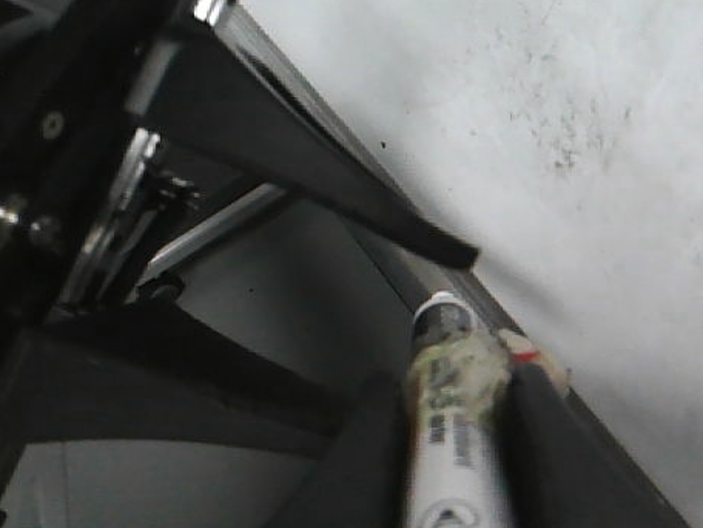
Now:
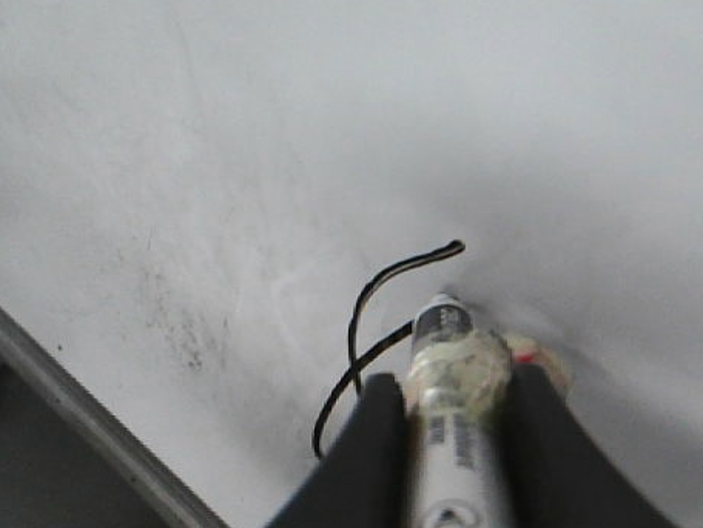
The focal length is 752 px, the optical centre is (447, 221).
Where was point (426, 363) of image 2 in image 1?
moved
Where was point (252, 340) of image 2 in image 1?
[662, 135]
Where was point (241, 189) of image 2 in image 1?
out of view
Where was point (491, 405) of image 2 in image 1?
on the gripper
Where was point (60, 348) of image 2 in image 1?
[384, 145]
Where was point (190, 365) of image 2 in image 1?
[557, 166]
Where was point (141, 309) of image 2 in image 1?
[508, 98]
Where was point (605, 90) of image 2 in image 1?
out of view
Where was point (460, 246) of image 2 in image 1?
out of view
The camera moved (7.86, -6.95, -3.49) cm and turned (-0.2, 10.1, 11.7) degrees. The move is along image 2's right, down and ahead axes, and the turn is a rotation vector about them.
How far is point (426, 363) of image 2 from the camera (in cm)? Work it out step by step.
Match in image 1: it moved, so can't triangulate
Depth ≈ 11.6 cm
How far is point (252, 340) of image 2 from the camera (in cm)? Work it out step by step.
Match in image 1: (662, 135)
Lens distortion: small
With the camera's turn undone = (662, 135) rotated by (0.2, -10.1, -11.7) degrees = (504, 108)
Parallax in x = 504 - 252 = 252 px
Pixels from centre = 504 - 447 = 57 px
Depth = (focal length × move right - pixels from centre × move ahead) / parallax = (752 × 7.86 - 57 × (-3.49)) / 252 = (5910.72 - (-198.93)) / 252 = 6109.65 / 252 = 24.2 cm
